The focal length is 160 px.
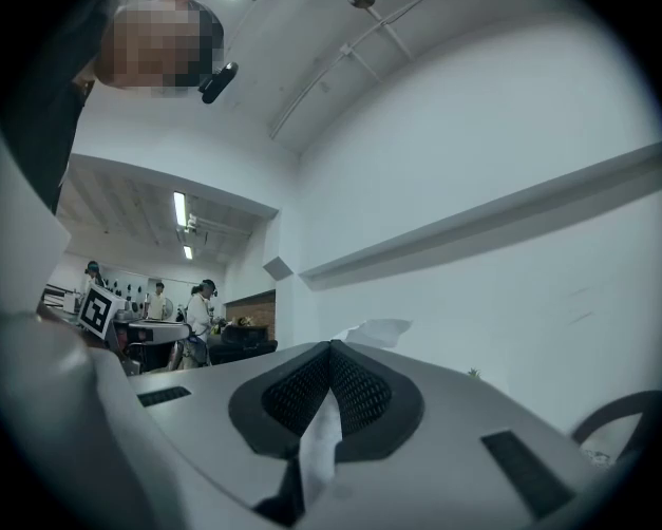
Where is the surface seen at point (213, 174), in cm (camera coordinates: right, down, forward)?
(-103.8, -79.6, 110.8)

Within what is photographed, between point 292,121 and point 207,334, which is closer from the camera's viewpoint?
point 292,121

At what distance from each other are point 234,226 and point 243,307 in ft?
6.453

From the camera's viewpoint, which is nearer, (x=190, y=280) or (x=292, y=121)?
(x=292, y=121)

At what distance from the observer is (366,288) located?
1011 mm

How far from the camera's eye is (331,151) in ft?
4.366

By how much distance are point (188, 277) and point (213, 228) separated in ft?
10.923

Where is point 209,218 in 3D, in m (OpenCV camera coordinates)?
(-2.865, -1.099, 3.147)

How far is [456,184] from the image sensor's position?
536 mm

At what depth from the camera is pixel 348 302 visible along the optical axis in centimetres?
110.1

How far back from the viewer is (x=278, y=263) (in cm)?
137.9

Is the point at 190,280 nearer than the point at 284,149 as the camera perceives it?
No

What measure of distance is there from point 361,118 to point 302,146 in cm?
96.0

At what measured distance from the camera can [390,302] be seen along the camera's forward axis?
872 mm

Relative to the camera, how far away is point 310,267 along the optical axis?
1233 millimetres

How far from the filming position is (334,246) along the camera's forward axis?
106.6 centimetres

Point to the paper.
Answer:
[320, 442]

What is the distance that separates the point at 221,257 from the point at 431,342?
6.364 meters
